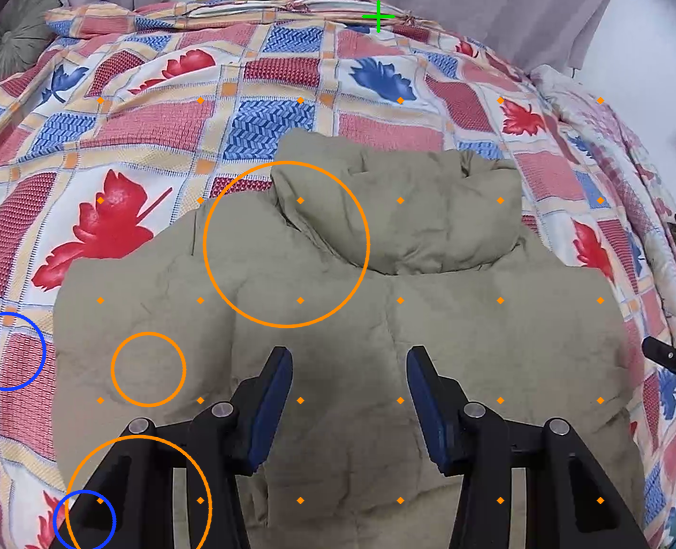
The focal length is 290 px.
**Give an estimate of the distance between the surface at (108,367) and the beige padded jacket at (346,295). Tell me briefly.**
Around 16.5 centimetres.

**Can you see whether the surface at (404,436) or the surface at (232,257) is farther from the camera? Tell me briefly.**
I'd go with the surface at (232,257).

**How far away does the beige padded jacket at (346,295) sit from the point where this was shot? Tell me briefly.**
It's roughly 19.2 centimetres from the lens.

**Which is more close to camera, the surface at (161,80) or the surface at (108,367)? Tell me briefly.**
The surface at (108,367) sits closer.

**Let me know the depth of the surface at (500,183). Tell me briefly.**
I'd estimate 23.3 centimetres.

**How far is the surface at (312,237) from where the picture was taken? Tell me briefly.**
The surface at (312,237) sits about 21.7 centimetres away.

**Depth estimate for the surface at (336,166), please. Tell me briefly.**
Maybe 21.1 centimetres.

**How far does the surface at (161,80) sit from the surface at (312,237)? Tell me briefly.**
About 32.4 centimetres, straight-line.

